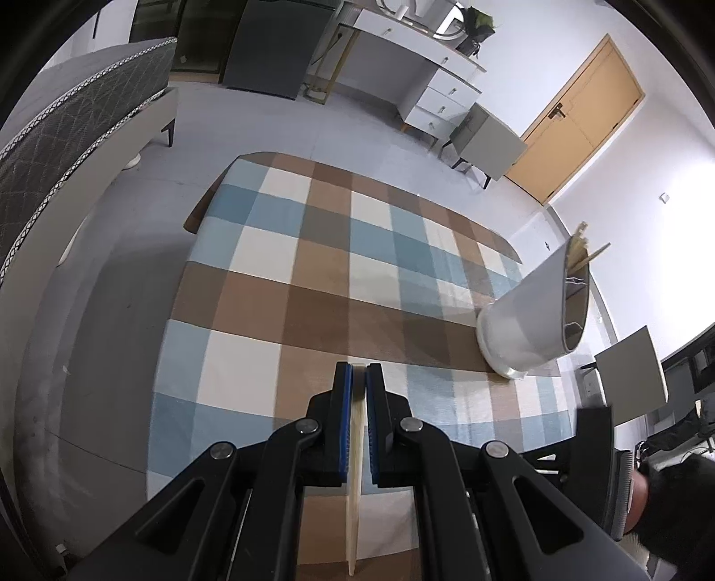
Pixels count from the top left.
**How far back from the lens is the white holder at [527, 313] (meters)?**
0.259 m

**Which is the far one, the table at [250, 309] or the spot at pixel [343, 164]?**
the spot at pixel [343, 164]

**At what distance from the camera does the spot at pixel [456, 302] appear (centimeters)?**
35.3 cm

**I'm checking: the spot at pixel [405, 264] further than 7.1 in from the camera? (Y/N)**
Y

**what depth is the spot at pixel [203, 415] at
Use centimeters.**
17.5 cm

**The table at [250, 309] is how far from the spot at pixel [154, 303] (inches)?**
17.3 in

